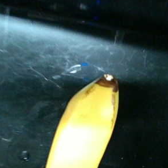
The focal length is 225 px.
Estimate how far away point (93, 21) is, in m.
0.157
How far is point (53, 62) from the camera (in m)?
0.168
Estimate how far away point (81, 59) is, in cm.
16.9
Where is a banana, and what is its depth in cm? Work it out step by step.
Pixel: (76, 163)
Opposite edges: (50, 152), (100, 162)
Size in pixels = √((100 − 50)² + (162 − 152)²) = 51 px
Real size ≈ 3.6 cm
Depth = focal length × real size / size in pixels = 225 × 3.6 / 51 = 15.9 cm
